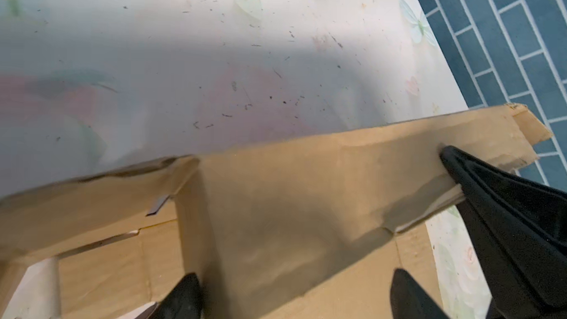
<question>move needed by the fingertips to reach the cardboard box seen at column 286, row 209, gripper frame</question>
<answer>0.2 cm to the left, then 1.6 cm up, then 1.5 cm forward</answer>
